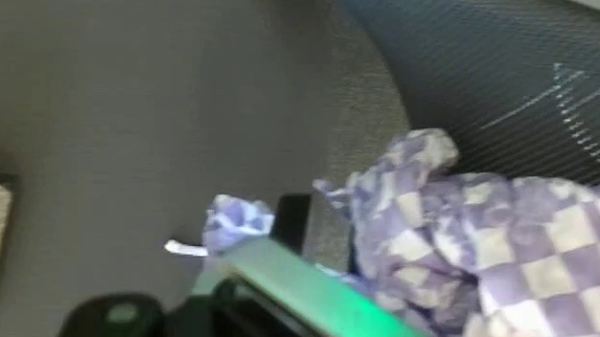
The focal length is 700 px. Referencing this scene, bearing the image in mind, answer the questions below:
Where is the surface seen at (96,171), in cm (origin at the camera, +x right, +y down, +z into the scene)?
(-15.3, 0.2, 55.5)

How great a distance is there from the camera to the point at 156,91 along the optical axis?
545 millimetres

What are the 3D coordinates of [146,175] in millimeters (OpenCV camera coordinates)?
(-118, 5, 564)

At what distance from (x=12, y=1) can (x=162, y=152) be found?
0.492 ft

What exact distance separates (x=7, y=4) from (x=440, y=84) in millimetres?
334

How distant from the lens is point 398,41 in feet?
1.04

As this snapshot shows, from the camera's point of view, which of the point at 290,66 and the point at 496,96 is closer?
the point at 496,96

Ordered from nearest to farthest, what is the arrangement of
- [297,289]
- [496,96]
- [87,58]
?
[297,289] < [496,96] < [87,58]

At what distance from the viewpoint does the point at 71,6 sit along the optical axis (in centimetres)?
51.3

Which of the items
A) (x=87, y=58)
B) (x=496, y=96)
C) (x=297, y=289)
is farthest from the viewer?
(x=87, y=58)

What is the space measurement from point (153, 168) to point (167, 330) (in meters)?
0.46

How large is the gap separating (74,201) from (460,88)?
1.162 ft

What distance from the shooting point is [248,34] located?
0.55 metres

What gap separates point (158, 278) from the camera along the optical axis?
593 mm

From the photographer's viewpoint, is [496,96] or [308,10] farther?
[308,10]

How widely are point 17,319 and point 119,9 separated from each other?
0.827 ft

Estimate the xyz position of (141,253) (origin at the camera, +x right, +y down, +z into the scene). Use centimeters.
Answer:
(-12.5, 6.7, 58.3)

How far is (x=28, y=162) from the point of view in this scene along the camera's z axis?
542mm

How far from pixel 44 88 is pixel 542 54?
1.265ft

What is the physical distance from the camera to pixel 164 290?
0.60 m

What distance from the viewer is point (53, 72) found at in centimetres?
52.5

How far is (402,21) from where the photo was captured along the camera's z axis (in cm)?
30.4
